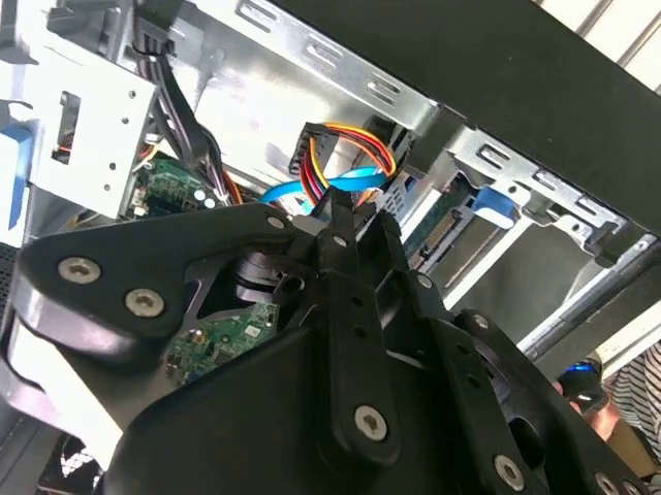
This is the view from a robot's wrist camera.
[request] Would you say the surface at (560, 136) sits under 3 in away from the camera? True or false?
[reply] False
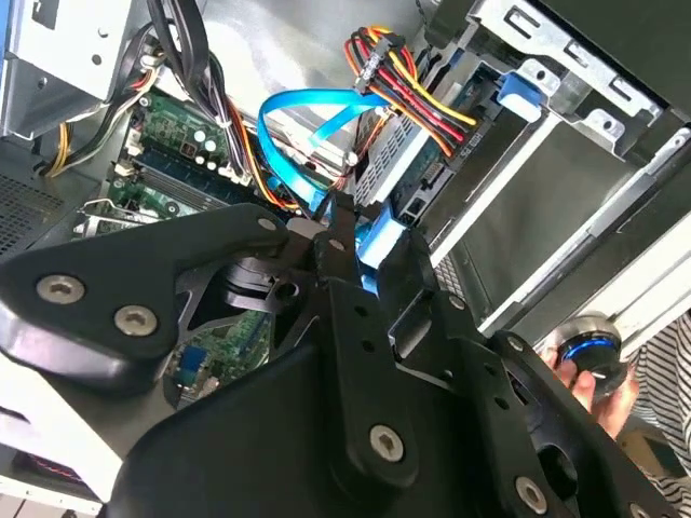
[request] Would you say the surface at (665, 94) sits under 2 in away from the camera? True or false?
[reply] False
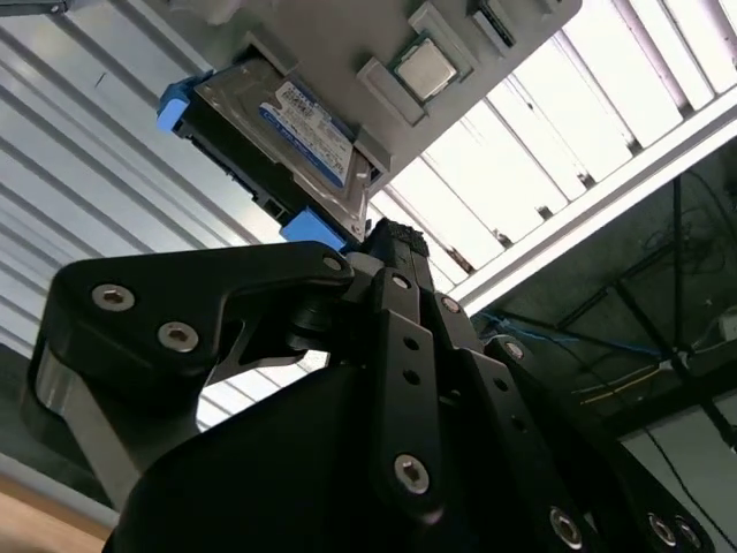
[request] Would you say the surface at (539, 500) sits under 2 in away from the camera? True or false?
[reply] False
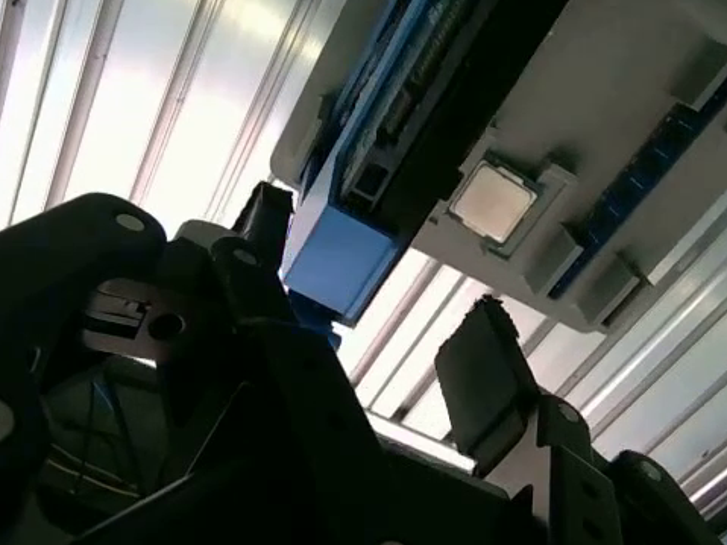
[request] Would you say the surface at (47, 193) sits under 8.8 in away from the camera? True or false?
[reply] False
